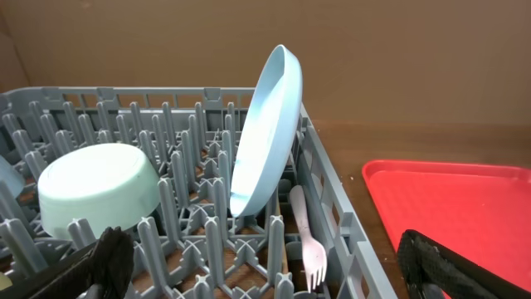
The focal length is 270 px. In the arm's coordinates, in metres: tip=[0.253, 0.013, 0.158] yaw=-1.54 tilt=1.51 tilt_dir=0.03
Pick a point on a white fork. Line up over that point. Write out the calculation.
White fork: at (314, 253)
Where the gripper would land: below the picture
Offset right in the picture: about 0.049 m
Offset up in the picture: about 0.103 m
Picture right, in the arm's axes = (cos(yaw), sin(yaw)) = (cos(-1.54), sin(-1.54)) = (0.031, -1.000)
Picture up, in the arm's axes = (-sin(yaw), cos(yaw)) = (1.000, 0.031)
Move = offset right * picture right + offset up * picture up = 0.049 * (0.031, -1.000) + 0.103 * (1.000, 0.031) = (0.105, -0.046) m
New position = tip + move = (0.253, 0.013) + (0.105, -0.046) = (0.358, -0.033) m
Length of the move = sqrt(0.105^2 + (-0.046)^2) = 0.115 m
Lined up to begin with (within 0.02 m)? 0.115 >= 0.02, so no
